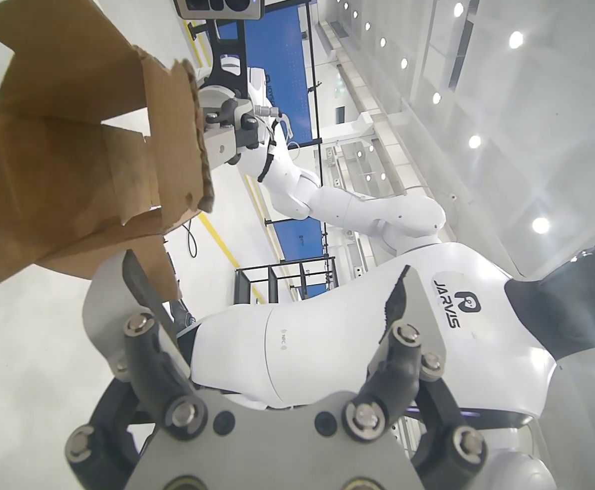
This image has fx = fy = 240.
What's the distance from my viewpoint to the spot at pixel 213,368? Report lengths in centimetres. A rough figure will do.

The depth is 47 centimetres.

what is distance of the spot at pixel 150,375 to the camera
Report lengths in centimetres. A rough figure will do.

Around 6 centimetres.

Range to the spot at pixel 260,230? Report lengths in centimetres. A rough figure will do.

Maybe 382 centimetres.

Depth of the spot at pixel 261,244 from the viewer? Report lengths in centimetres. A rough figure will do.

Around 375 centimetres.

Depth to the spot at pixel 524,228, please. Report lengths in centimetres. A rough figure will do.

It's about 369 centimetres away.

